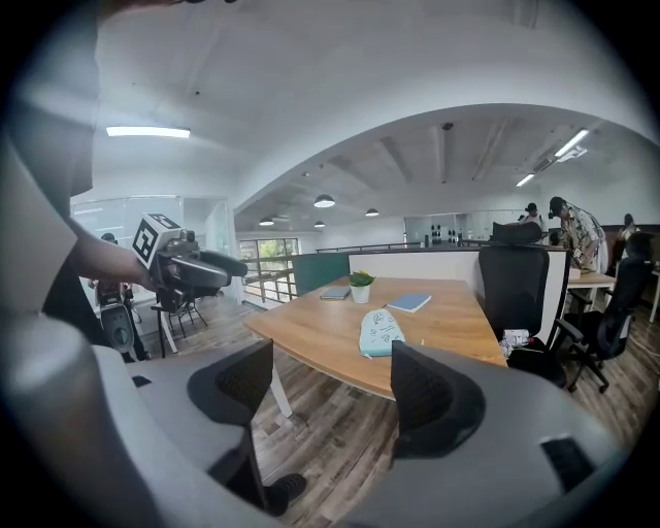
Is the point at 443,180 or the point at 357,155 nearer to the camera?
the point at 357,155

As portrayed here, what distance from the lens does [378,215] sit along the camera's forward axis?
591.5 centimetres

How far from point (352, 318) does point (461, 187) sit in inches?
252.62

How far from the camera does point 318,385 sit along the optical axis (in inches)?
43.08

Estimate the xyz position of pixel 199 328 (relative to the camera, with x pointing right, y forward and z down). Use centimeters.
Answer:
(-217.9, 202.3, 104.1)

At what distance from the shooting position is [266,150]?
7.133 ft

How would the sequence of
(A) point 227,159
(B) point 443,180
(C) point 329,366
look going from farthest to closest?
(B) point 443,180 → (A) point 227,159 → (C) point 329,366

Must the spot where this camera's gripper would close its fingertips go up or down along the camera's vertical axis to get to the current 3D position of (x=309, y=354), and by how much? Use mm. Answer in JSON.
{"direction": "down", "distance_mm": 221}

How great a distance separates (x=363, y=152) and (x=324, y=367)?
4.525 meters

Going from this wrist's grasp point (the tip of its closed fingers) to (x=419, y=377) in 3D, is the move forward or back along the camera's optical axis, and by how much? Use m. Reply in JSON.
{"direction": "back", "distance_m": 0.053}

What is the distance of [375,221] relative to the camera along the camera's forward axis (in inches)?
235.71

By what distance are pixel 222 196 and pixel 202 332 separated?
2730mm

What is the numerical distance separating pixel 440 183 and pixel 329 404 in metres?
6.650

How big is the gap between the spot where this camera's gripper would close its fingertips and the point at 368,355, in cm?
37.2

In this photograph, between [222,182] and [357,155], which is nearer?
[222,182]

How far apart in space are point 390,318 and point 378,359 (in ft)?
0.512

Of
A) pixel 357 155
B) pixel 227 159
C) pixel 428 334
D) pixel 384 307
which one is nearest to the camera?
pixel 428 334

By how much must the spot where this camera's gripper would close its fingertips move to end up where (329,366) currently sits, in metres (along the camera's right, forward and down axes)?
(0.003, 0.275, 0.222)

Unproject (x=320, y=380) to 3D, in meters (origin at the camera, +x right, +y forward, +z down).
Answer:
(-0.093, 1.149, 0.973)

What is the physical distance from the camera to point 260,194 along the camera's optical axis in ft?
8.324

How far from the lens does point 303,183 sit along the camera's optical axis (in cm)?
441.1

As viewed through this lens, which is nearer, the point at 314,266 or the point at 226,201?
the point at 314,266

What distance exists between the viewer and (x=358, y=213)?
241.72 inches

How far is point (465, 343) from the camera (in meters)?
0.354

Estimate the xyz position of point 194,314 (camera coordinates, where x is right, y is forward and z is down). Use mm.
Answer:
(-2657, 2381, 941)

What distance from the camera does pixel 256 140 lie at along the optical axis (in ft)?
7.056

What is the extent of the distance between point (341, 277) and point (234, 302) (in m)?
3.094
